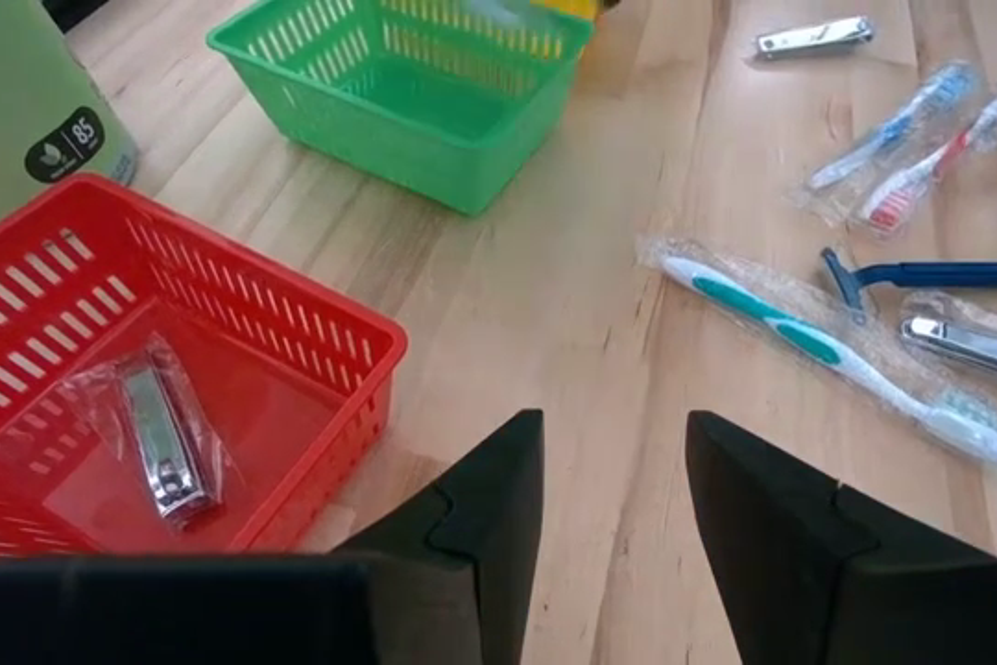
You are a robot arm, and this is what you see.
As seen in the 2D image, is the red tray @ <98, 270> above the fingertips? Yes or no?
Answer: yes
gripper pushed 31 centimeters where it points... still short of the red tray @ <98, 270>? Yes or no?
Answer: no
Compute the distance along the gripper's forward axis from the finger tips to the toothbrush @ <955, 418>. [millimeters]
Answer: 118 millimeters
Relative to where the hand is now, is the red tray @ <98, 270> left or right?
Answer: left
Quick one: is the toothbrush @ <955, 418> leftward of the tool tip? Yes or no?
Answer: no
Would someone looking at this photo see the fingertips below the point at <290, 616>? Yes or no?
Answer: no
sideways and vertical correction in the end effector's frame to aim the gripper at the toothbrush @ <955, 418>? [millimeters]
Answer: right 147 millimeters, down 57 millimeters
